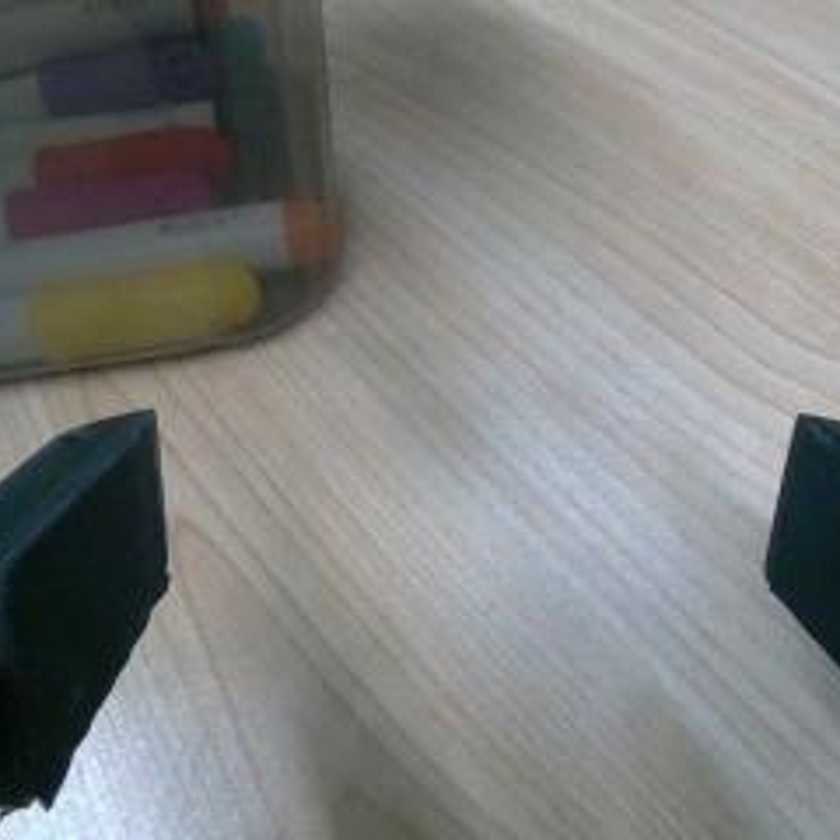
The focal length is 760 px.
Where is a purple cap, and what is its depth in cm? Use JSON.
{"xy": [50, 211], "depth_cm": 16.8}
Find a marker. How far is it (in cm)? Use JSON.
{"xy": [68, 323], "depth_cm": 16.4}
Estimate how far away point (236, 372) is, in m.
0.170
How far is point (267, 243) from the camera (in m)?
0.167
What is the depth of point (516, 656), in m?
0.128
